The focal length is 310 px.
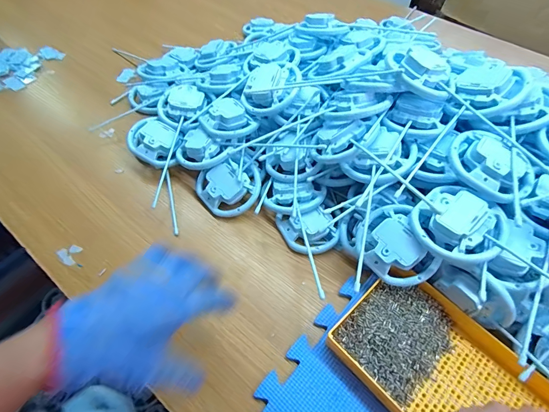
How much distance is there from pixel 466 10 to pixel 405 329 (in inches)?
59.78

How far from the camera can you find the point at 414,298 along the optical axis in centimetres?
40.4

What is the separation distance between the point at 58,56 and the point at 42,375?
79.8 cm

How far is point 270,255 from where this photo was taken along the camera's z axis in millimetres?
469

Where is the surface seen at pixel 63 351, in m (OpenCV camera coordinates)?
(-0.144, 0.099, 0.214)

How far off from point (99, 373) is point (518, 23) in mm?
1681

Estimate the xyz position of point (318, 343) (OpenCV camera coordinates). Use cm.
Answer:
(5.5, 17.1, 39.1)

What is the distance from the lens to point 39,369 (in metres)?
0.215

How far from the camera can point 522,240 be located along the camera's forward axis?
1.179 feet

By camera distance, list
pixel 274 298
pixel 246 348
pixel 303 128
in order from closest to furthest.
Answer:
pixel 246 348 < pixel 274 298 < pixel 303 128

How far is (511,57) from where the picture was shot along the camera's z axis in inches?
45.28

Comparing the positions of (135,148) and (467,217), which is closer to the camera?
(467,217)

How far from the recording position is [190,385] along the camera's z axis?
277 millimetres

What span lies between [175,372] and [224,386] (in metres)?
0.120

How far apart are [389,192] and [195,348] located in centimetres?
31.8

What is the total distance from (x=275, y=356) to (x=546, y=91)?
489 mm

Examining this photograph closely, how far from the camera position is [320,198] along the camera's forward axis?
0.484 metres

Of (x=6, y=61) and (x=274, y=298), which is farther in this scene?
(x=6, y=61)

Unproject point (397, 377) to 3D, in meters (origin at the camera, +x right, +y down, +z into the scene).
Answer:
(0.136, 0.191, 0.350)

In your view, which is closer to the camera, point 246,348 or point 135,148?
point 246,348

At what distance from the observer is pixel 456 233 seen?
0.354 meters

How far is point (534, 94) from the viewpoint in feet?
1.336

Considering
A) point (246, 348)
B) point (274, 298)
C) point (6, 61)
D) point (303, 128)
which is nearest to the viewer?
point (246, 348)
